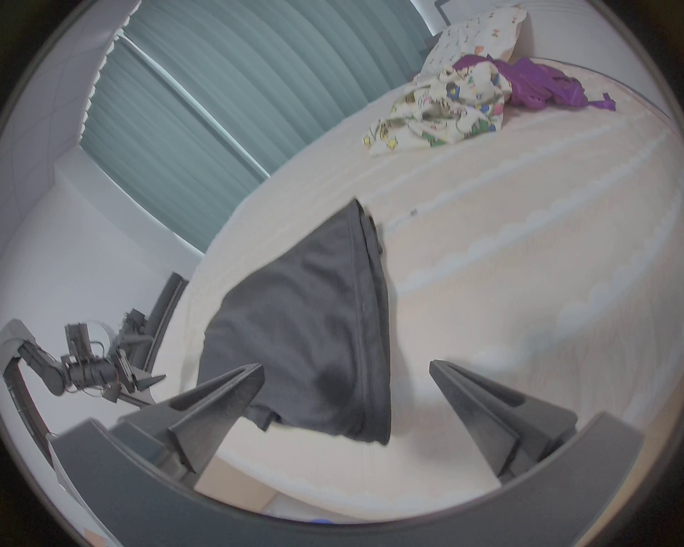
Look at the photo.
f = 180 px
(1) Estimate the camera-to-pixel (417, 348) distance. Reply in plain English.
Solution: Seen from the camera, pixel (417, 348) lies at a depth of 113 mm.
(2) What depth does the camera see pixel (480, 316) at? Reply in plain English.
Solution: Pixel (480, 316) is at a depth of 98 mm.
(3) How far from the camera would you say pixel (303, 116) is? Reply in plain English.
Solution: Pixel (303, 116) lies at roughly 1152 mm from the camera.
